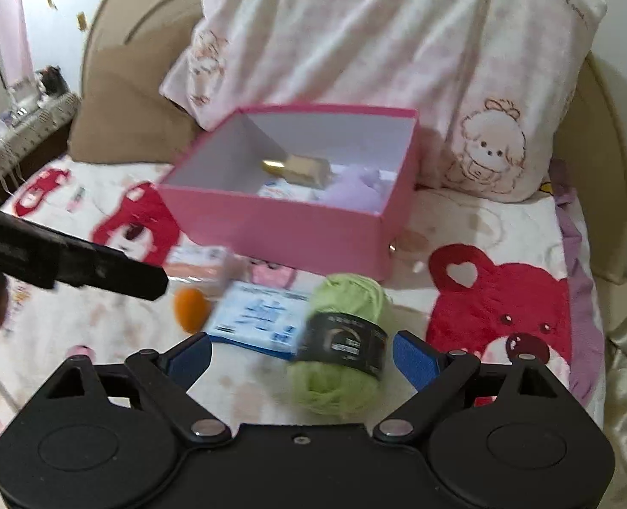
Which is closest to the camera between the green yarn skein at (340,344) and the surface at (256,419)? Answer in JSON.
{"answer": "green yarn skein at (340,344)"}

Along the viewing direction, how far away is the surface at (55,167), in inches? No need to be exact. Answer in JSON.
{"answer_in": 27}

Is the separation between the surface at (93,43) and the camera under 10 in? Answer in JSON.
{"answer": false}

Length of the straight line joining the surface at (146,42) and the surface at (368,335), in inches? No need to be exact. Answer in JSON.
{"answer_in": 28}

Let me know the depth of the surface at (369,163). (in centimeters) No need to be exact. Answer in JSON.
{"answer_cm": 43}

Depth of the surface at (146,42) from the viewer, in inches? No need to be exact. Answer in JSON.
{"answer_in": 19}

